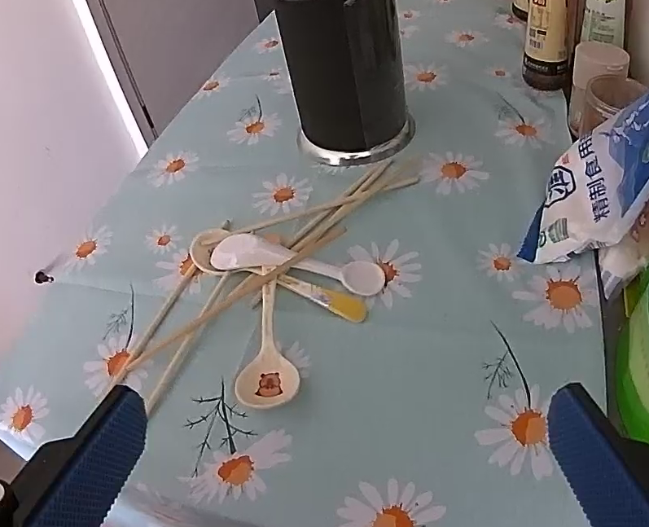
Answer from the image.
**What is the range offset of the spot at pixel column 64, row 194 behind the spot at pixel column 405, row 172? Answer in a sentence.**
Measured from the camera, the spot at pixel column 64, row 194 sits behind the spot at pixel column 405, row 172 by 1.236 m.

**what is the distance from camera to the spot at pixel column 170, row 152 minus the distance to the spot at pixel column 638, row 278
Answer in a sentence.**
Relative to the camera, the spot at pixel column 170, row 152 is deeper than the spot at pixel column 638, row 278 by 0.249 m.

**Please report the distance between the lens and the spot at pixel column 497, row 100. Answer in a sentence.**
The spot at pixel column 497, row 100 has a depth from the camera of 0.501 m.

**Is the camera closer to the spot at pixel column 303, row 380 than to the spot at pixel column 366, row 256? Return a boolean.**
true

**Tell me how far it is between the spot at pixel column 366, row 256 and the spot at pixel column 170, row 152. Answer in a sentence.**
In the real scene, the spot at pixel column 366, row 256 and the spot at pixel column 170, row 152 are separated by 0.289 m, point to point.

